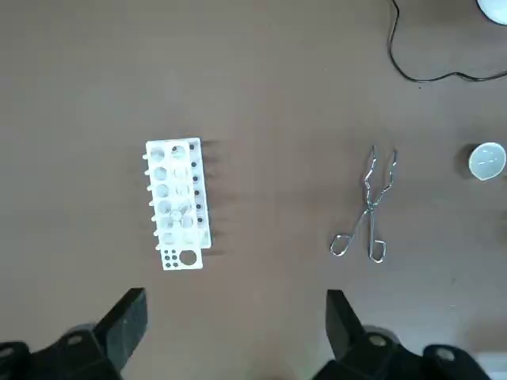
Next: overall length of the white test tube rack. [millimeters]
225 millimeters

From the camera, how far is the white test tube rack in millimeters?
513 millimeters

